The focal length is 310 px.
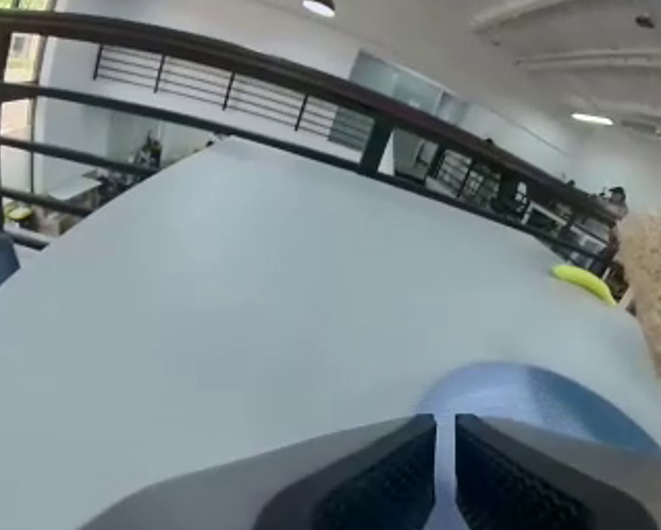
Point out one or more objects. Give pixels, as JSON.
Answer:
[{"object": "plate", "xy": [531, 402]}]

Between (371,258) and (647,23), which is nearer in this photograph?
(371,258)

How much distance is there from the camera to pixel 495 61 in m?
5.411

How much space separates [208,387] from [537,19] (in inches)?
241.39

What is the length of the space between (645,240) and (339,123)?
702.6 centimetres

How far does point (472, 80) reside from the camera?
18.748 ft

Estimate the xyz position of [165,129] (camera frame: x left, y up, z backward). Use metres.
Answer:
(3.917, 2.975, -7.067)

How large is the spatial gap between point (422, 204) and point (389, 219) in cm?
23.7

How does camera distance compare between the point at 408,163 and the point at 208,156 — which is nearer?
the point at 208,156

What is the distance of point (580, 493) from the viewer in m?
0.049

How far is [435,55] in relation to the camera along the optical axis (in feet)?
18.282

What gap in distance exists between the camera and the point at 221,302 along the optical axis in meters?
0.279

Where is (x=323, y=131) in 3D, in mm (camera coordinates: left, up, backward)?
(257, 2800, -6579)

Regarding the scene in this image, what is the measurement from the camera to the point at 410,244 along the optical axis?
0.526 metres

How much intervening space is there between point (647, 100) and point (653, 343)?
6.614 metres

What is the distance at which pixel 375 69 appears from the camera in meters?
6.094

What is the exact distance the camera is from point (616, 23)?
7.777 feet

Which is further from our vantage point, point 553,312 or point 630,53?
point 630,53
